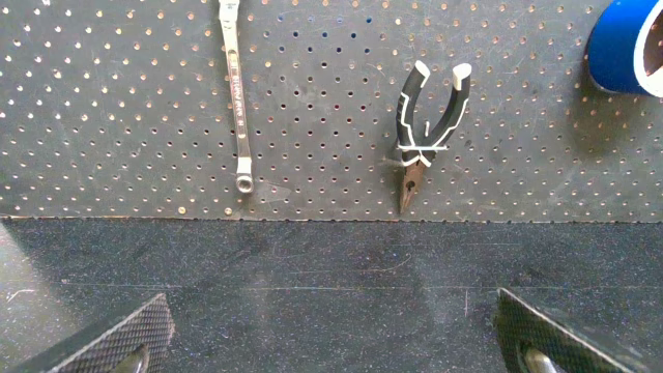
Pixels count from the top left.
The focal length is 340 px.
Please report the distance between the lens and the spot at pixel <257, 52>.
around 30.2 cm
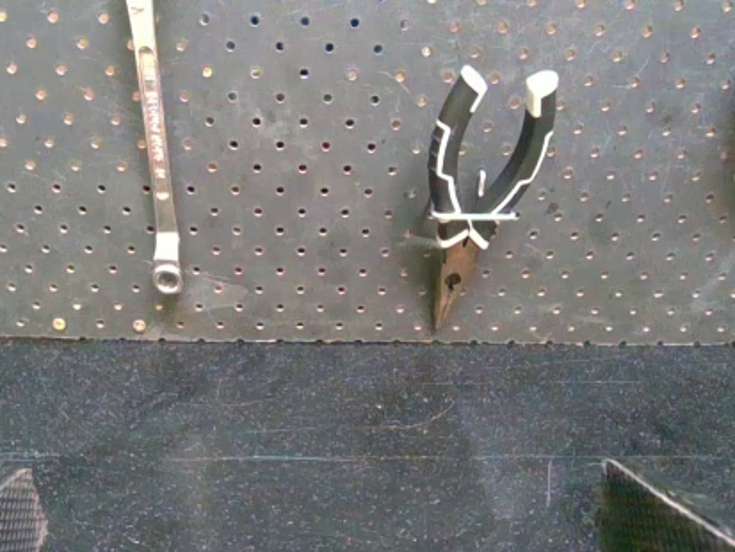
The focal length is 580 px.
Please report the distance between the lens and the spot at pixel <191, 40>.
around 29.3 cm
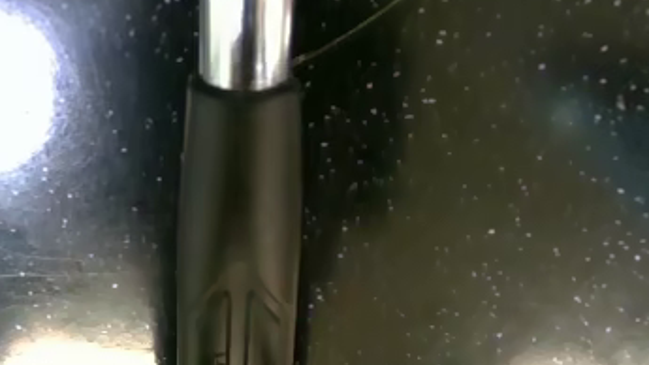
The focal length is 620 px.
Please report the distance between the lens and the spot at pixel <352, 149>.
around 8.4 cm
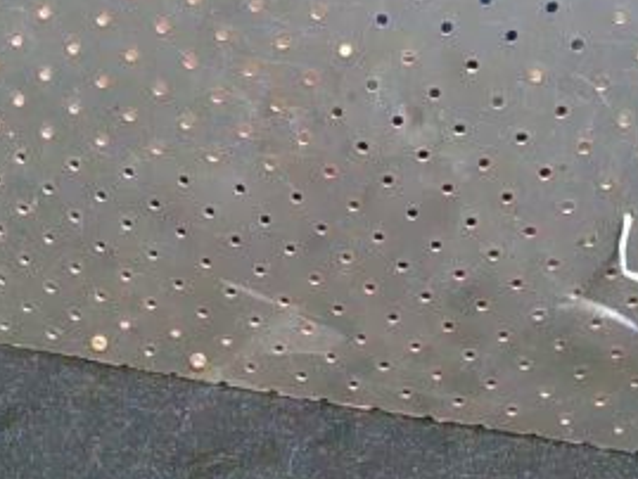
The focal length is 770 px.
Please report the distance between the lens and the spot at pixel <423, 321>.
around 36.2 cm
